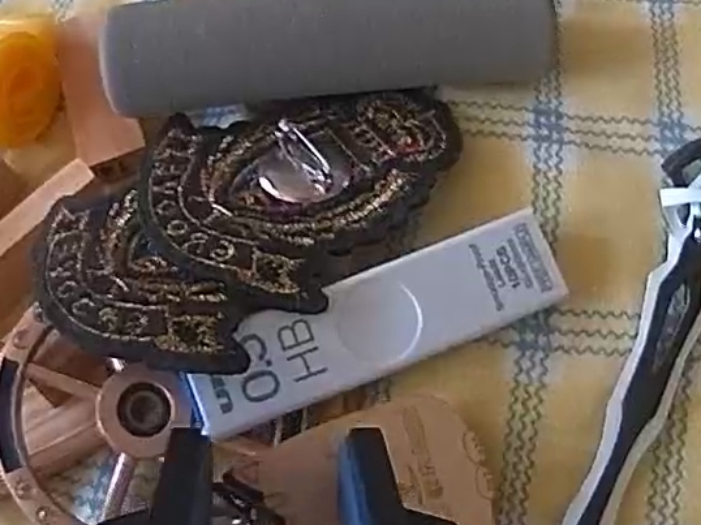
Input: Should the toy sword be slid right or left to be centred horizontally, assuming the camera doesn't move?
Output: Left.
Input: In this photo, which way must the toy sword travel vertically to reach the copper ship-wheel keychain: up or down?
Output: Down.
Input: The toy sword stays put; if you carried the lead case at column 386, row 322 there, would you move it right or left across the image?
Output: Right.
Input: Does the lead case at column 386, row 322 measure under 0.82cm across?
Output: No.
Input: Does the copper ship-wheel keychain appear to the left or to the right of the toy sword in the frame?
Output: Left.
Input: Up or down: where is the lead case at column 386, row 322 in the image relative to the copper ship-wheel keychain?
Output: Up.
